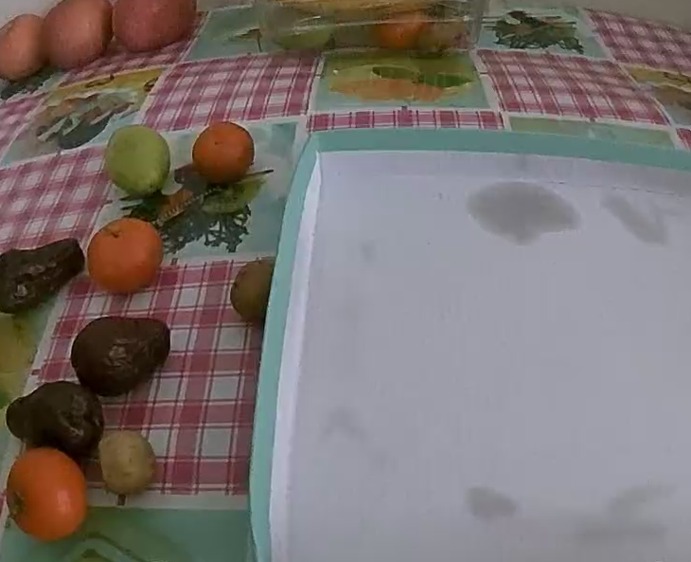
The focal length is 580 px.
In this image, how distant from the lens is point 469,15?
404 millimetres

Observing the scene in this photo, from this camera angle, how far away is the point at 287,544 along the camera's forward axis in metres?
0.193

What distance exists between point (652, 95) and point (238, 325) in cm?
35.3

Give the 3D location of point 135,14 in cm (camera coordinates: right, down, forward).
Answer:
(-19.3, -25.3, 47.4)

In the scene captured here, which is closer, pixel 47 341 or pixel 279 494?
pixel 279 494

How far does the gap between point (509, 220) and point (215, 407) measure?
17.6 cm

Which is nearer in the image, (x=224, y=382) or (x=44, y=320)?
(x=224, y=382)

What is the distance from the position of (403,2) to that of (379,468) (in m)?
0.344

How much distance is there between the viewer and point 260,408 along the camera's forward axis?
0.200m

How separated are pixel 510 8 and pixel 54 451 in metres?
0.537

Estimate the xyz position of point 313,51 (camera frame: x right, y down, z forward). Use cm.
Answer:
(-2.9, -19.2, 45.7)

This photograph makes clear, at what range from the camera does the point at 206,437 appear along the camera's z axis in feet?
0.750

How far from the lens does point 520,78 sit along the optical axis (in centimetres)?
40.2

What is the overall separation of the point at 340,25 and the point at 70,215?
0.235 meters

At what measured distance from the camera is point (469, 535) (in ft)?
0.623

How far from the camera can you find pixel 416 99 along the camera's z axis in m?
0.382

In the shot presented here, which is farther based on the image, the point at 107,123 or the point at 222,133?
the point at 107,123

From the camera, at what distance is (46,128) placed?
1.378 feet

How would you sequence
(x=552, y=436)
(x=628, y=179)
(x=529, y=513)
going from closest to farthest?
(x=529, y=513) → (x=552, y=436) → (x=628, y=179)

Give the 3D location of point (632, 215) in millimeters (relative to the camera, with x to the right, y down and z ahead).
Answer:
(159, -43, 300)

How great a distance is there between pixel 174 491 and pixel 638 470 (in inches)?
7.35

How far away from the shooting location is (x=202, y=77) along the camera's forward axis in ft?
1.435

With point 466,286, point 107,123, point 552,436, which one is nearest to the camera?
point 552,436
